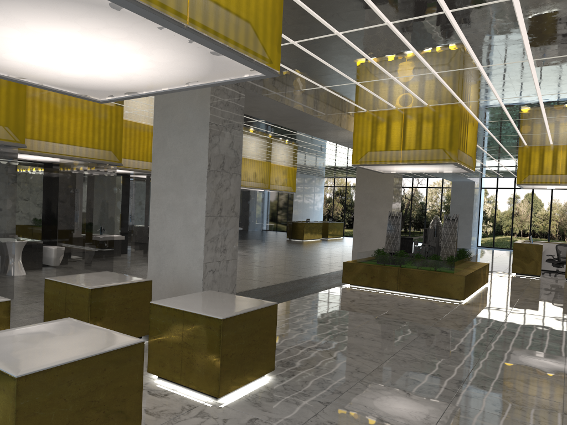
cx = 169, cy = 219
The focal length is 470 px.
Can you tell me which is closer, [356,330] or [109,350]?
[109,350]

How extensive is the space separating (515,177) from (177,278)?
3943cm

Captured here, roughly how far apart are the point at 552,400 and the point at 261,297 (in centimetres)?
745

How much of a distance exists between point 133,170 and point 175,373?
1338cm

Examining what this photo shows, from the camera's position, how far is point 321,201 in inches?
1902

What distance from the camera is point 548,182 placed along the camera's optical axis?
21003 mm

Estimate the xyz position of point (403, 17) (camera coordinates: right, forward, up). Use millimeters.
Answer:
(3957, 7923, 3393)

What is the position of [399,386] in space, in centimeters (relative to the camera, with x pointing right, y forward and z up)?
(347, 713, -252)

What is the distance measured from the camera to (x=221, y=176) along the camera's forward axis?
10.5 m

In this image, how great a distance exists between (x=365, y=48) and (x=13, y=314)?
367 inches

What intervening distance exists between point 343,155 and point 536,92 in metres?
16.0

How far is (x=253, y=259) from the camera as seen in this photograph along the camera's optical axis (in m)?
23.5

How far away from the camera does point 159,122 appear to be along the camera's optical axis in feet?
35.9

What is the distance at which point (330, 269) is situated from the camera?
68.6 feet

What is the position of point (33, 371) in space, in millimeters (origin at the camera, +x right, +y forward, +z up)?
(-1143, 3979, -1275)

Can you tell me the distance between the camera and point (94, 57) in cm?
510

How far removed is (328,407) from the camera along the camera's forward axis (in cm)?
628

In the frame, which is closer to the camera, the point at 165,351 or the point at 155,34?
the point at 155,34

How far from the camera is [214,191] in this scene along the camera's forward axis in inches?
405

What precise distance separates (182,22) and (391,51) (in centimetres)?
732

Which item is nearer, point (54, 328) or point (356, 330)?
point (54, 328)

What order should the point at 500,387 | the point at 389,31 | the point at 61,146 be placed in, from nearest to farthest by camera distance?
1. the point at 500,387
2. the point at 389,31
3. the point at 61,146

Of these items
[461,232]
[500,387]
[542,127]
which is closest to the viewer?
[500,387]
